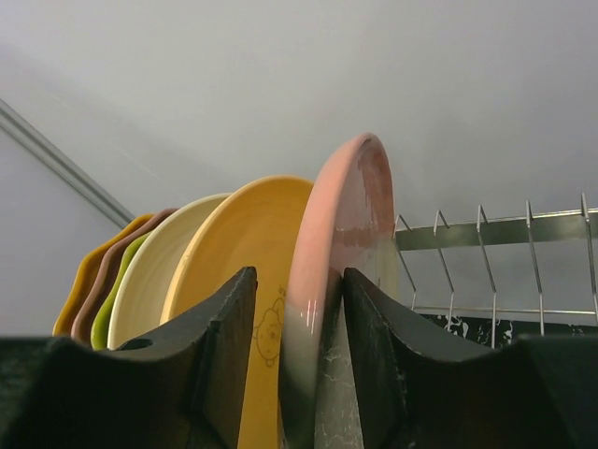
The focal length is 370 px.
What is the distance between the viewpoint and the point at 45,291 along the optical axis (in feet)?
2.139

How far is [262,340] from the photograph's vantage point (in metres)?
0.218

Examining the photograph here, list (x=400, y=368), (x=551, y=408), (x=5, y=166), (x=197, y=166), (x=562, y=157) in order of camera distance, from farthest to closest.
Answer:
(x=5, y=166), (x=197, y=166), (x=562, y=157), (x=400, y=368), (x=551, y=408)

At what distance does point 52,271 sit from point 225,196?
58.9 centimetres

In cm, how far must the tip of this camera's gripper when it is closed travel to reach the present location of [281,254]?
8.7

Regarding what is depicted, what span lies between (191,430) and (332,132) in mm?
366

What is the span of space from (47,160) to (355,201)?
2.244 feet

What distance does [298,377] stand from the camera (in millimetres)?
115

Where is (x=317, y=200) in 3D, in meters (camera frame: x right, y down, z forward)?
(0.006, -0.011, 0.142)

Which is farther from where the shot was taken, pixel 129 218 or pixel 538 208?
pixel 129 218

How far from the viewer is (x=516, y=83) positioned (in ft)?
0.966

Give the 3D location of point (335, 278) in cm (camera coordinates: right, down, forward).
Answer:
(1.3, 1.9, 14.0)

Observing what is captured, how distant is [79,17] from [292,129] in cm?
26.6

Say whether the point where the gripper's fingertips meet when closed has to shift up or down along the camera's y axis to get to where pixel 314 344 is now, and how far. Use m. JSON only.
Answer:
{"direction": "down", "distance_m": 0.018}

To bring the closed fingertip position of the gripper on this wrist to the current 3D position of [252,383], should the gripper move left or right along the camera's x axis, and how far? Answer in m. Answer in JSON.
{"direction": "left", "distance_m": 0.026}

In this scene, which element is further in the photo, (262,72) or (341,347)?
(262,72)

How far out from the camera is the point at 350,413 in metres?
0.155

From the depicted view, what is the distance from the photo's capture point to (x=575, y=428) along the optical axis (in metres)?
0.029

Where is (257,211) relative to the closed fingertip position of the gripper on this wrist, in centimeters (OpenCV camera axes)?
(-2.4, -2.9, 6.3)

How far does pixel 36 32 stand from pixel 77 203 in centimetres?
33.8

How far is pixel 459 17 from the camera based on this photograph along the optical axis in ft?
0.895

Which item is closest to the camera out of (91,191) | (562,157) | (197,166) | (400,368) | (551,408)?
(551,408)

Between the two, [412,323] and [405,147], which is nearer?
[412,323]

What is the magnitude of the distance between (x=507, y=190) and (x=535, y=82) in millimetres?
120

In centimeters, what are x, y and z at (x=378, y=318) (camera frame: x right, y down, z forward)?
(1.9, 2.2, 9.1)

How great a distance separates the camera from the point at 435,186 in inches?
16.07

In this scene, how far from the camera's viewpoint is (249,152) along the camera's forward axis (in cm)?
47.7
